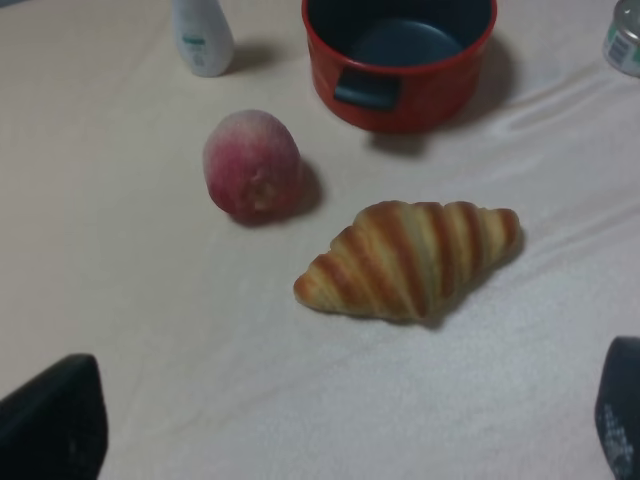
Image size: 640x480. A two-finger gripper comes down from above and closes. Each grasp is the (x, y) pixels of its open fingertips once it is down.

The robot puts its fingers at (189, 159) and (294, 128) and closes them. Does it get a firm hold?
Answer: Yes

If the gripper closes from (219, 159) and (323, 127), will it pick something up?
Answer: No

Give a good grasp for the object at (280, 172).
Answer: [[188, 175], [313, 151]]

